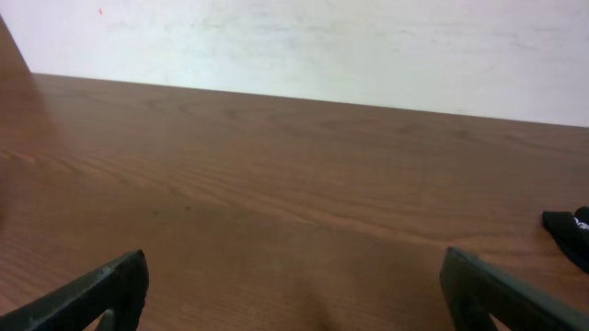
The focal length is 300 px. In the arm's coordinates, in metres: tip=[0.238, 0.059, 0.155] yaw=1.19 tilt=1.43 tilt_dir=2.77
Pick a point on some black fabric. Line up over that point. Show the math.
Black fabric: at (567, 225)
Going straight down, the gripper lands: below the image
Error right in the image ≈ 0.285 m
Error up in the image ≈ 0.172 m
Image right, in the arm's axes = (cos(yaw), sin(yaw)) = (cos(1.19), sin(1.19)) = (0.372, 0.928)
Image up, in the arm's axes = (-sin(yaw), cos(yaw)) = (-0.928, 0.372)
Move = error right × image right + error up × image up = 0.285 × (0.372, 0.928) + 0.172 × (-0.928, 0.372) = (-0.054, 0.328) m
Target = tip + move = (0.238, 0.059) + (-0.054, 0.328) = (0.184, 0.387) m
Distance to move = √((-0.054)² + 0.328²) = 0.332 m
Lined up to begin with (within 0.02 m)? 0.332 ≥ 0.02, so no
